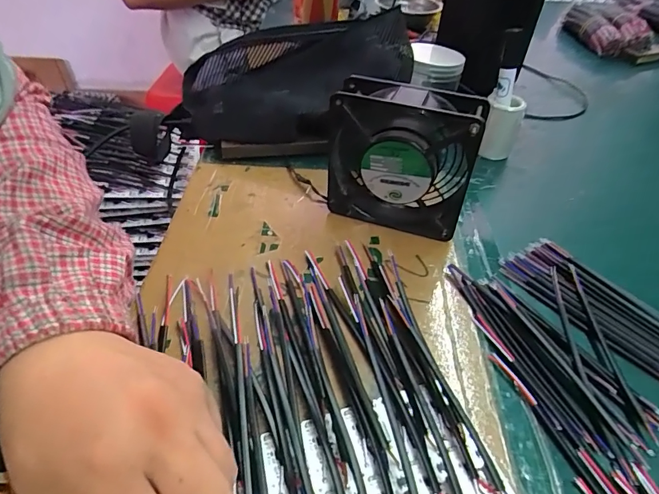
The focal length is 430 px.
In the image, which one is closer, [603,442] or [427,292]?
[603,442]

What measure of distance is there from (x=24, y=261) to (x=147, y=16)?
1731 millimetres

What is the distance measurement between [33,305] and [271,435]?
0.149 m

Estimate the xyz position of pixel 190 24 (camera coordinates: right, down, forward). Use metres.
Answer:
(-0.350, -0.560, 1.075)

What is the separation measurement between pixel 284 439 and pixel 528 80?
2.110ft

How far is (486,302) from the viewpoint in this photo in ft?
1.102

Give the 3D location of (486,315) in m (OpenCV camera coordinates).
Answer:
(0.121, 0.052, 0.329)

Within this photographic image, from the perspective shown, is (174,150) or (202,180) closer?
(202,180)

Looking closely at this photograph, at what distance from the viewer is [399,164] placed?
351 mm

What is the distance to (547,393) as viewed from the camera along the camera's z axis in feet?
0.933

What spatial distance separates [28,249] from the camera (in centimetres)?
22.6

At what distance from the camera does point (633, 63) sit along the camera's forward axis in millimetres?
686

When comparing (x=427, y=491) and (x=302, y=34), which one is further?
(x=302, y=34)

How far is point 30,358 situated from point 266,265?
0.187m

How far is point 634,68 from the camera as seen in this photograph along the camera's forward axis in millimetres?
687

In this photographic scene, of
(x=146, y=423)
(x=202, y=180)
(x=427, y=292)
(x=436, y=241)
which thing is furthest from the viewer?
(x=202, y=180)

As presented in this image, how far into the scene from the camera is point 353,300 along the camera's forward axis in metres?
0.337

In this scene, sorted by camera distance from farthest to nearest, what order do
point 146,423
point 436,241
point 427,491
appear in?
point 436,241 → point 427,491 → point 146,423

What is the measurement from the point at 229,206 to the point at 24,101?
17.8 centimetres

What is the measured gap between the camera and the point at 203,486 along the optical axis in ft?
0.583

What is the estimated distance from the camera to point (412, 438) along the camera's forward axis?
0.260 meters

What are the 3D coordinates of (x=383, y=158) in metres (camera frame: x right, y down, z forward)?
(0.045, -0.073, 0.353)

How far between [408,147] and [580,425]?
22.5cm
